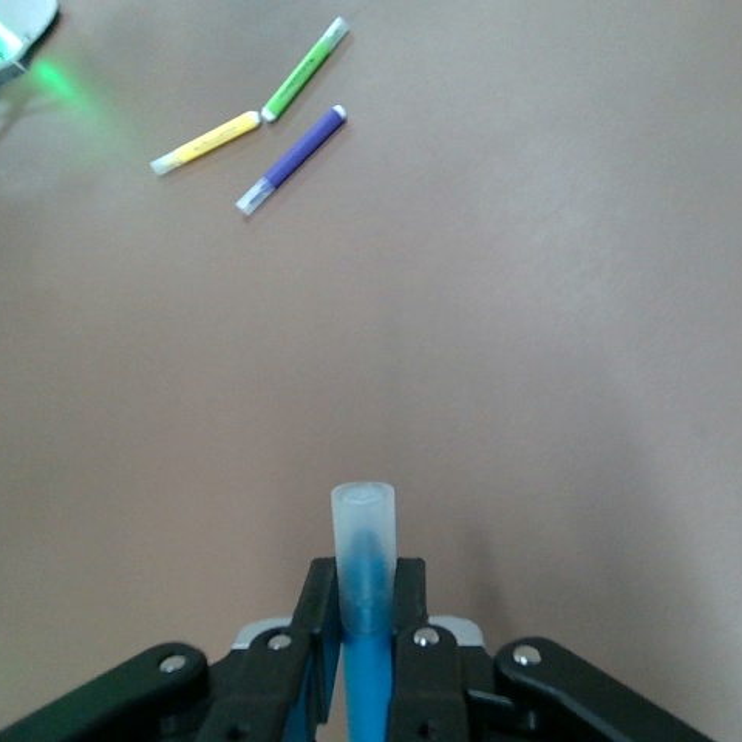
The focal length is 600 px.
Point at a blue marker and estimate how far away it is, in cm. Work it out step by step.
Position in the image: (333, 119)
Edge pixels: (241, 211), (344, 108)
Size in pixels = sqrt((344 - 241)**2 + (211 - 108)**2) = 146 px
Actual size ~ 13.3 cm
Depth = focal length * actual size / size in pixels = 600 * 13.3 / 146 = 54.7 cm
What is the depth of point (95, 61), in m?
0.85
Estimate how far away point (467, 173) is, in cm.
46.6
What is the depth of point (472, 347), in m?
0.40
